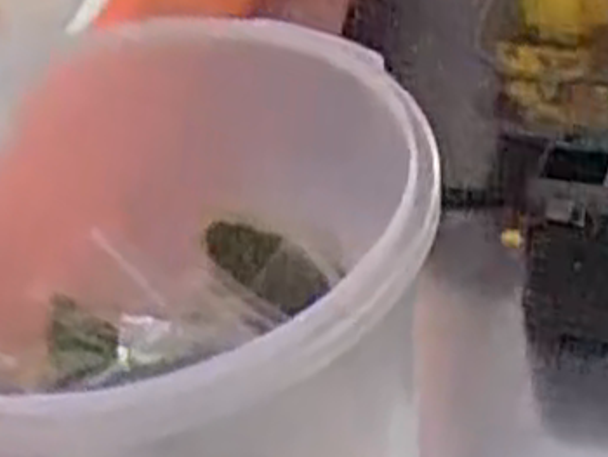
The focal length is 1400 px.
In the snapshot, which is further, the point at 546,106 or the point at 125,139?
the point at 546,106

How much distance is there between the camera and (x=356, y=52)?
2.022 ft

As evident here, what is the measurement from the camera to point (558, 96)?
883 mm

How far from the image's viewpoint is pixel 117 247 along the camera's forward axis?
70.3 cm

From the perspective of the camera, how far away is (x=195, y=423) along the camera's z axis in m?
0.49

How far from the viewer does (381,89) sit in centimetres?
60.9

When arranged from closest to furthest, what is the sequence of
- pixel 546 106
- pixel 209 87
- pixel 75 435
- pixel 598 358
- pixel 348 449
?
pixel 75 435 → pixel 348 449 → pixel 209 87 → pixel 598 358 → pixel 546 106

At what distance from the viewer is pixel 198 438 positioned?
0.50 meters

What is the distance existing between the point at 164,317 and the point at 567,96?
321 mm

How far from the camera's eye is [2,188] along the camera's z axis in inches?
27.29

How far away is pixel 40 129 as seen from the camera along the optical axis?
0.68 metres

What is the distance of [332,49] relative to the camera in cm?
62.3

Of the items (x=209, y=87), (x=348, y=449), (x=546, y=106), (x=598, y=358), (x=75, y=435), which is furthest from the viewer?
(x=546, y=106)

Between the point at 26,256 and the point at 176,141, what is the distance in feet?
0.33

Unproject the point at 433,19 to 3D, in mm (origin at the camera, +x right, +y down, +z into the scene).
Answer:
(106, -171, 1149)

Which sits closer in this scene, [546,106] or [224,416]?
[224,416]

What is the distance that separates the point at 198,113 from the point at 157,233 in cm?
7.0

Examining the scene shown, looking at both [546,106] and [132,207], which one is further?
[546,106]

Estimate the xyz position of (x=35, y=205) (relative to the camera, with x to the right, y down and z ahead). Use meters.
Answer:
(-0.131, -0.011, 0.697)

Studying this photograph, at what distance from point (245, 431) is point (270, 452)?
0.069 ft

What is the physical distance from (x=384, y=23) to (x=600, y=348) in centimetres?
47.0

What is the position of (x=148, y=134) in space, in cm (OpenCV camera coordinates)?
(-7.3, -4.4, 67.2)
